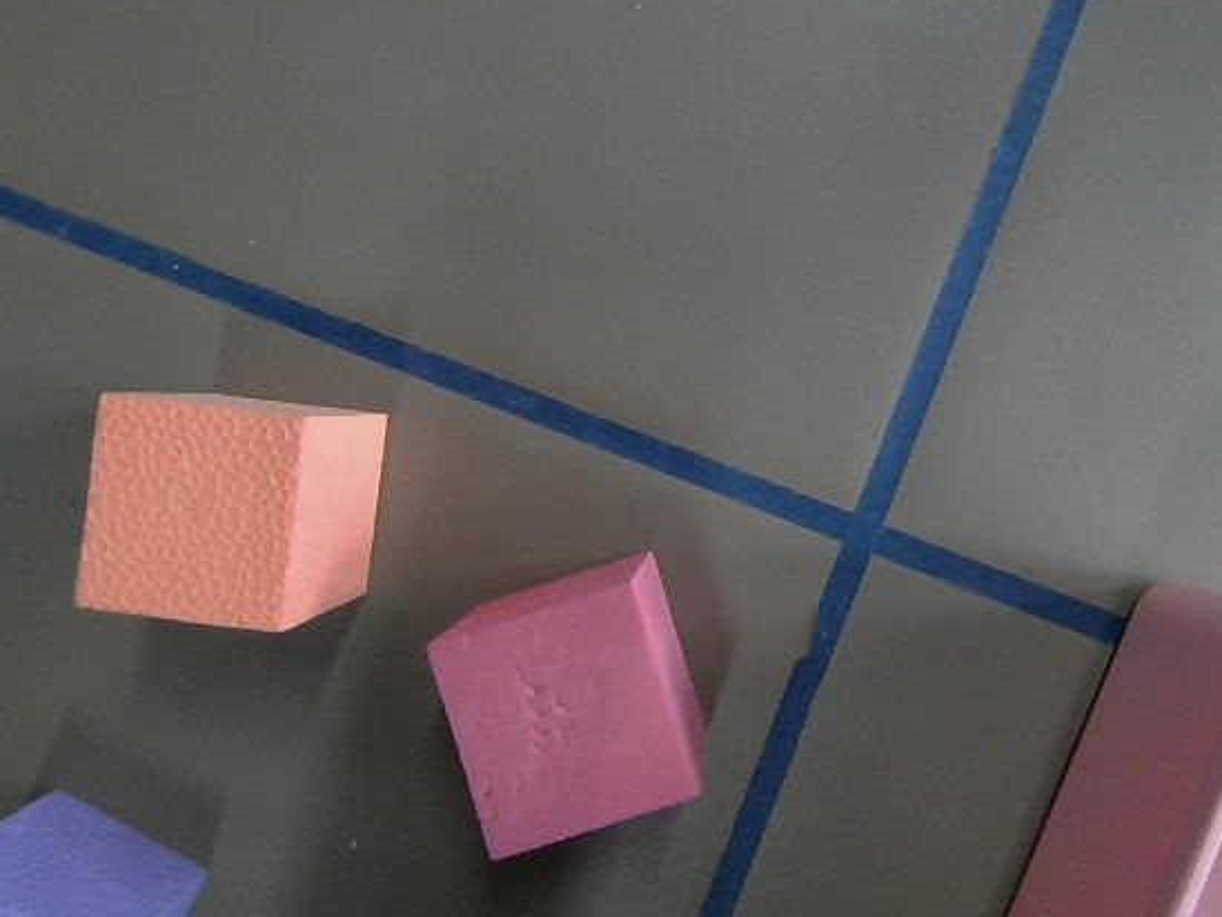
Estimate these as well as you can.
Prompt: Hey, how wide's the block at (x=232, y=506)? Give it in mm. Reply in plain English.
Response: From the image, the width of the block at (x=232, y=506) is estimated at 81 mm.

Prompt: Give the depth of the block at (x=232, y=506) relative to the camera. Give it in mm. Reply in plain English.
Response: The camera's distance to the block at (x=232, y=506) comes out to 284 mm.

